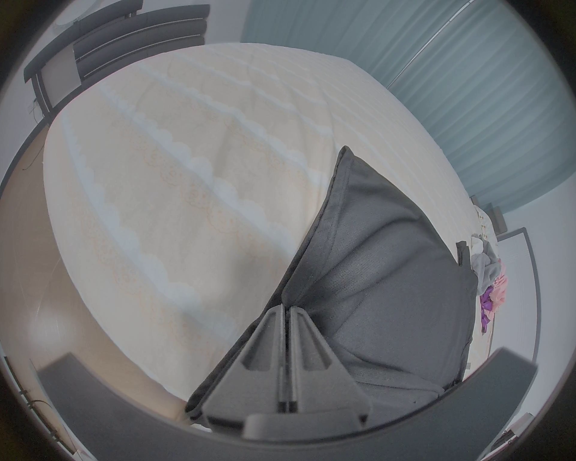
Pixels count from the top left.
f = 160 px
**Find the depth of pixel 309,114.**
19.1 centimetres

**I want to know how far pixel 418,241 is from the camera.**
17.3 centimetres

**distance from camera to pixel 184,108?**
12.4 centimetres

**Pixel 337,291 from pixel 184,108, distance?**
23.7 centimetres

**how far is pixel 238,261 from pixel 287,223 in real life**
4.9 centimetres

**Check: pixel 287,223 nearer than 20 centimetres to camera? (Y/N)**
Y

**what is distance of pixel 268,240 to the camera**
11.8 centimetres

